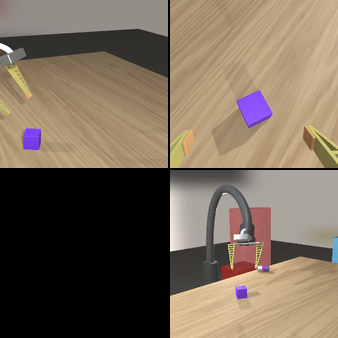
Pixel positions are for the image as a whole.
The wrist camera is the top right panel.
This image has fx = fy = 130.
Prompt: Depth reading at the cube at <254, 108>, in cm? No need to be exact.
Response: 18 centimeters

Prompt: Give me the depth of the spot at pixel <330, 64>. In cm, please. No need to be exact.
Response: 26 centimeters

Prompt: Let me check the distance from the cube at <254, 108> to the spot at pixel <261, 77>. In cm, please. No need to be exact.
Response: 8 centimeters

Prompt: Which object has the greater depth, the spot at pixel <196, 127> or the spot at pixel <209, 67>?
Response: the spot at pixel <209, 67>

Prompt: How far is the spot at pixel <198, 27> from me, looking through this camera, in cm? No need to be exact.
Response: 31 centimeters

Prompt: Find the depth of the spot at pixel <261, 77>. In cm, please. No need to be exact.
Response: 25 centimeters

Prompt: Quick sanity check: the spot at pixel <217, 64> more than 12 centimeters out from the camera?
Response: yes

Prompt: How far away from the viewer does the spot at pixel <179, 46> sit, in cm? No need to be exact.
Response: 29 centimeters

